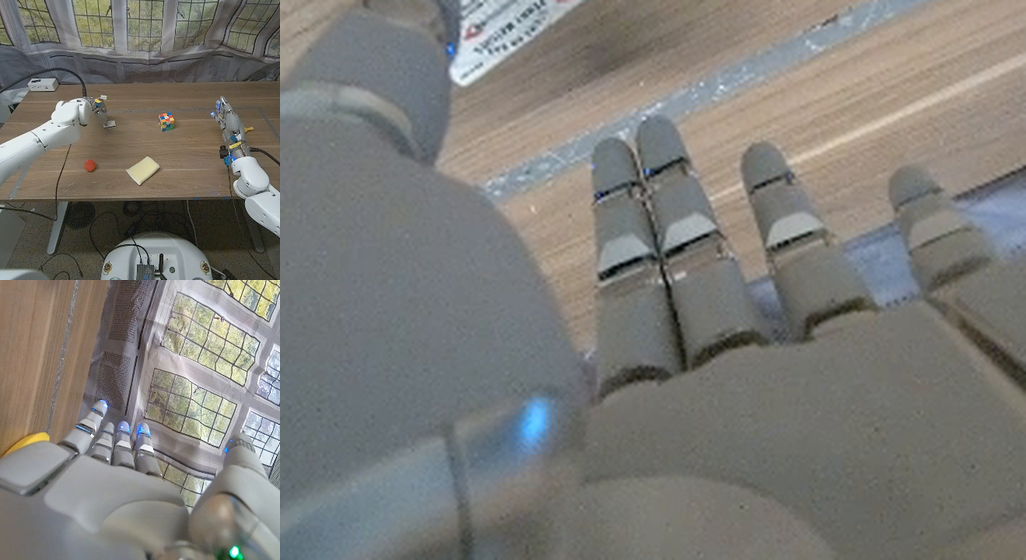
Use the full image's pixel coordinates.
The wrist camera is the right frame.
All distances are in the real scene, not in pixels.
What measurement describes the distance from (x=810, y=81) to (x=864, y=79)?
31 millimetres

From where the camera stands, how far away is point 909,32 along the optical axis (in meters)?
0.264

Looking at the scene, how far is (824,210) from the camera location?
16.59 inches

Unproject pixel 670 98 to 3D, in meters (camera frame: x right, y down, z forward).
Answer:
(0.007, -0.069, 0.254)

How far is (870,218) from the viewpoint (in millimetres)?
460

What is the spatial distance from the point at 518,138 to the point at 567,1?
7.9 centimetres

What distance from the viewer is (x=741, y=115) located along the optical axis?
0.922 ft

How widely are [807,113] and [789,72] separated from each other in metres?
0.039

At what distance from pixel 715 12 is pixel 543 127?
0.252 ft

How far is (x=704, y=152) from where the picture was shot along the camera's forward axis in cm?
30.1

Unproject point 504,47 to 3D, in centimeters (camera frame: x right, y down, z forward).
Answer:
(-4.4, -6.4, 18.3)

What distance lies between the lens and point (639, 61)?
0.743 ft

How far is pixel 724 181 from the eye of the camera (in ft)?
1.104

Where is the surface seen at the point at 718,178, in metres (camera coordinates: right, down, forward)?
(0.035, -0.050, 0.331)

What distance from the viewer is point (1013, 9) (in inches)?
10.82

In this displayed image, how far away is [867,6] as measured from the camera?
0.788 ft
